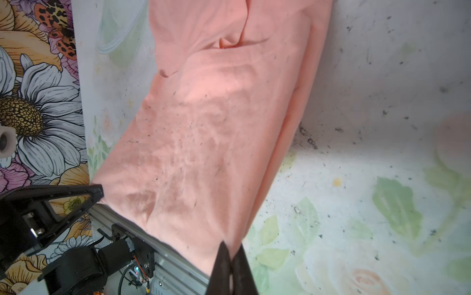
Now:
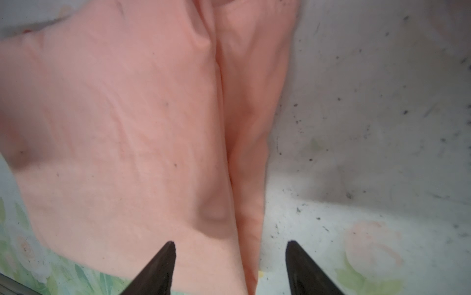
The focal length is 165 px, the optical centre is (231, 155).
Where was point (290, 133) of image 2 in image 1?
[381, 43]
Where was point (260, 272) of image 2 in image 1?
[337, 180]
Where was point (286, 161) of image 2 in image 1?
[375, 69]
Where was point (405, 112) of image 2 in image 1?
out of view
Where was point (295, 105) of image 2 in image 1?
[389, 17]
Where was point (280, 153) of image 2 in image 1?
[370, 63]
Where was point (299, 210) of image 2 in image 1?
[385, 113]
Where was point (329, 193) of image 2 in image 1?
[421, 91]
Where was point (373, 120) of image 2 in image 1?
out of view
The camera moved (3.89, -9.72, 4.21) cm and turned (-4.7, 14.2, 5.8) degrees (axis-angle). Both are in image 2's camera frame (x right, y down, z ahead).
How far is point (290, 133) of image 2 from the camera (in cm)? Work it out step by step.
Match in image 1: (381, 43)
Lens distortion: small, but non-square pixels can throw off triangulation
Estimated depth ≈ 11.4 cm
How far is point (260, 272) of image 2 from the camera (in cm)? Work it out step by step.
Match in image 1: (337, 180)
Lens distortion: small, but non-square pixels can throw off triangulation
Estimated depth ≈ 14.7 cm
